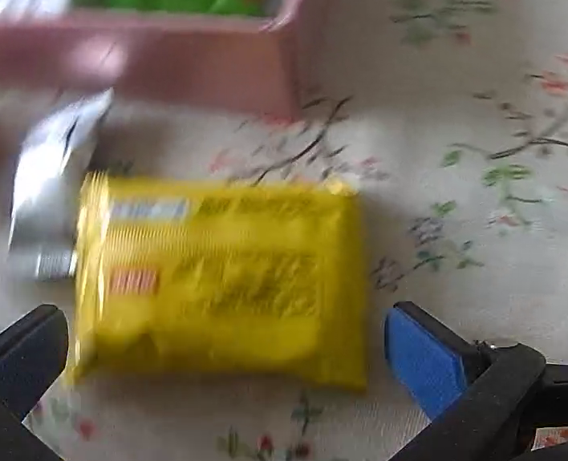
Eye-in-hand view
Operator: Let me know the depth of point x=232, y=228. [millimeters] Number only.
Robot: 157
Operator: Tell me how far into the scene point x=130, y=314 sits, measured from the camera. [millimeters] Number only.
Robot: 148
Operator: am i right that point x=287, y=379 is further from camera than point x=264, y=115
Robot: No
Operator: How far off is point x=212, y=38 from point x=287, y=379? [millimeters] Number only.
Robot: 98
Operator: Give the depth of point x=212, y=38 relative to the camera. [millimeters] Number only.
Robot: 165
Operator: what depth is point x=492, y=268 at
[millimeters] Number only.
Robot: 163
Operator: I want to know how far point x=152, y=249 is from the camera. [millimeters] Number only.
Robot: 154
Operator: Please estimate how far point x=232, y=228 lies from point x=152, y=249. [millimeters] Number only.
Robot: 22
